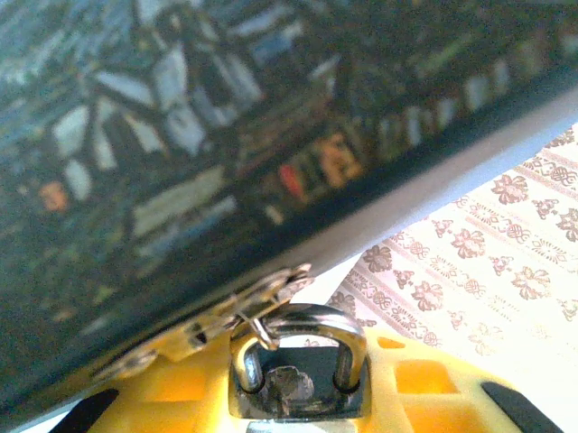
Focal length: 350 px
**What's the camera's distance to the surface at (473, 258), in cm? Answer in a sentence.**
From the viewpoint of this photo, the surface at (473, 258) is 72.9 cm away.

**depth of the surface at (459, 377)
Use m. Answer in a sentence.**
Relative to the camera, the surface at (459, 377) sits at a depth of 0.065 m.

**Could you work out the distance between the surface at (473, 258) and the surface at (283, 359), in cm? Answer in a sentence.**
The distance separating the surface at (473, 258) and the surface at (283, 359) is roughly 75.5 cm.

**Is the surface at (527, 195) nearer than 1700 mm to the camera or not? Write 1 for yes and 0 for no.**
1

